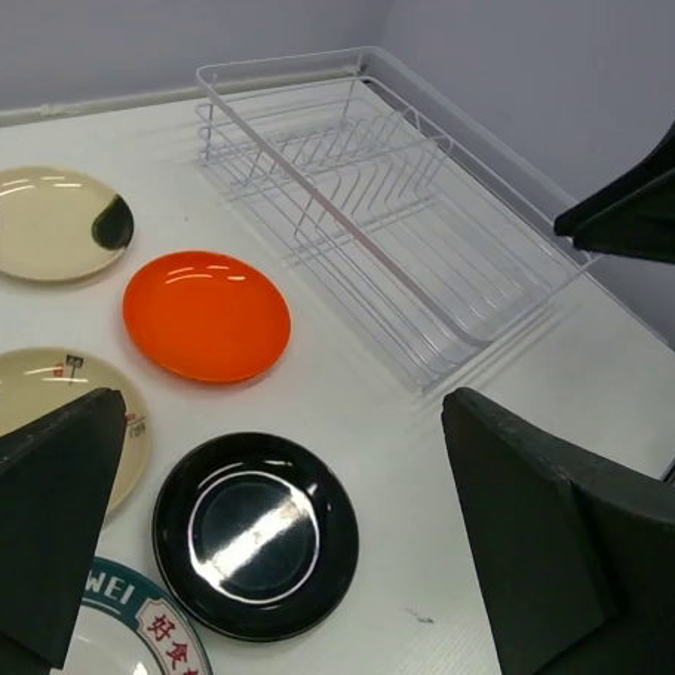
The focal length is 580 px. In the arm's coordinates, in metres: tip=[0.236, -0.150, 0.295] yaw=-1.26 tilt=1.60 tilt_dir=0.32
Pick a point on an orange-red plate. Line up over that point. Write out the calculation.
Orange-red plate: pixel (203, 312)
Where the gripper would land: (161, 640)
Gap right in the picture ≈ -0.003 m
Gap up in the picture ≈ 0.271 m
Picture right, in the arm's axes = (cos(yaw), sin(yaw)) = (cos(-1.26), sin(-1.26)) = (0.306, -0.952)
Picture up, in the arm's axes = (-sin(yaw), cos(yaw)) = (0.952, 0.306)
Move = gap right × picture right + gap up × picture up = -0.003 × (0.306, -0.952) + 0.271 × (0.952, 0.306) = (0.257, 0.086) m
Goal = tip + move = (0.236, -0.150) + (0.257, 0.086) = (0.493, -0.064) m
Distance to move = √(0.257² + 0.086²) = 0.271 m
Lined up before the move (within 0.02 m)? 0.271 ≥ 0.02, so no
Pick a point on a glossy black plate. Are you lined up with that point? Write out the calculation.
Glossy black plate: pixel (257, 542)
Where the gripper would land: (161, 640)
Gap right in the picture ≈ 0.058 m
Gap up in the picture ≈ 0.069 m
Picture right, in the arm's axes = (cos(yaw), sin(yaw)) = (cos(-1.26), sin(-1.26)) = (0.306, -0.952)
Picture up, in the arm's axes = (-sin(yaw), cos(yaw)) = (0.952, 0.306)
Move = gap right × picture right + gap up × picture up = 0.058 × (0.306, -0.952) + 0.069 × (0.952, 0.306) = (0.083, -0.034) m
Goal = tip + move = (0.236, -0.150) + (0.083, -0.034) = (0.319, -0.184) m
Distance to move = √(0.083² + (-0.034)²) = 0.090 m
Lined up (within 0.02 m)? 0.090 ≥ 0.02, so no
